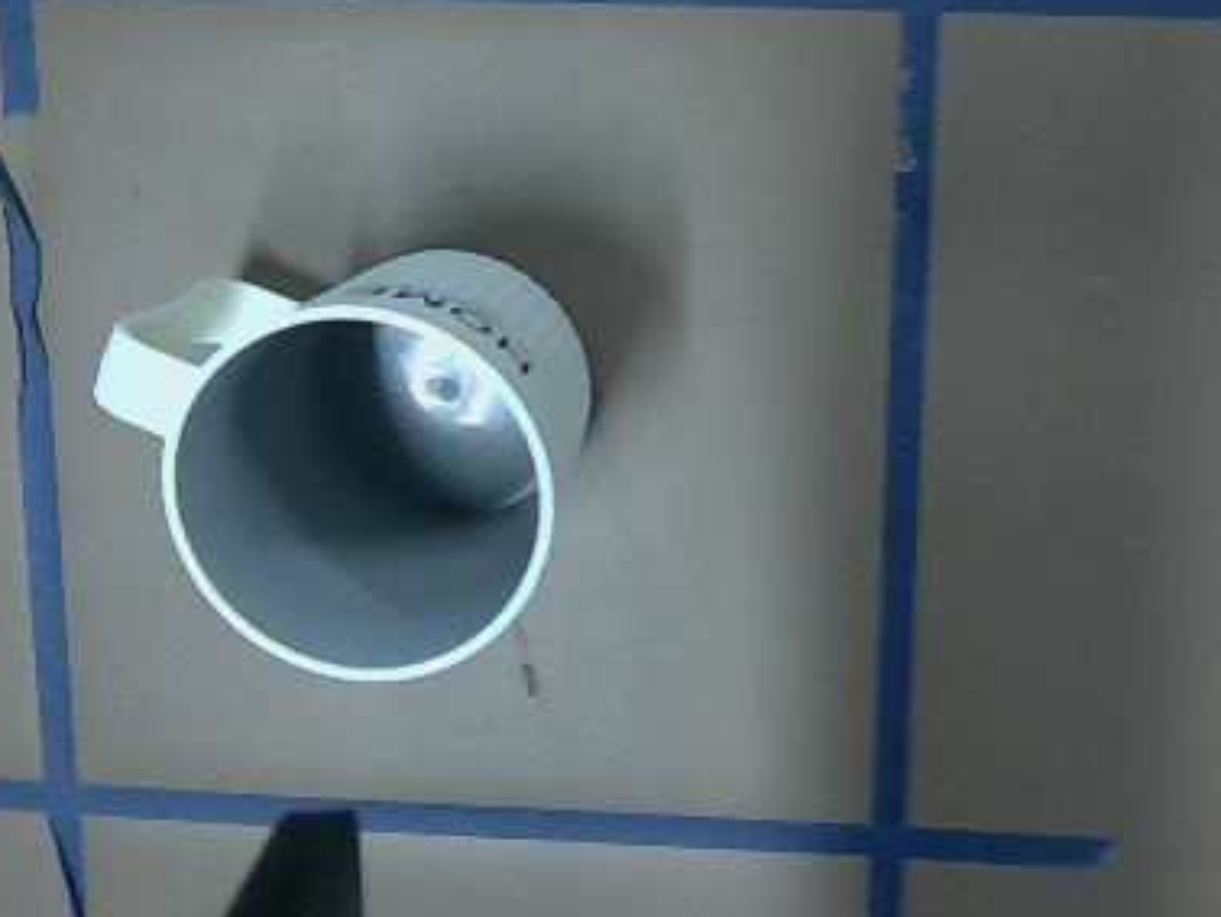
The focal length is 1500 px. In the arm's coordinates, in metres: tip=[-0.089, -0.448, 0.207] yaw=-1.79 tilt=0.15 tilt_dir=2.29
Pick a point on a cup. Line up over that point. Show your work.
Cup: at (370, 439)
Spot straight below the gripper: (818, 351)
Offset right in the picture ~ -0.110 m
Offset up in the picture ~ -0.021 m
Picture right, in the arm's axes = (cos(yaw), sin(yaw)) = (cos(-1.79), sin(-1.79)) = (-0.217, -0.976)
Picture up, in the arm's axes = (-sin(yaw), cos(yaw)) = (0.976, -0.217)
Move = offset right * picture right + offset up * picture up = -0.110 * (-0.217, -0.976) + (-0.021) * (0.976, -0.217) = (0.003, 0.112) m
New position = tip + move = (-0.089, -0.448) + (0.003, 0.112) = (-0.086, -0.336) m
Distance to move = sqrt(0.003**2 + 0.112**2) = 0.112 m
Lined up before the move (within 0.02 m)? 0.112 >= 0.02, so no
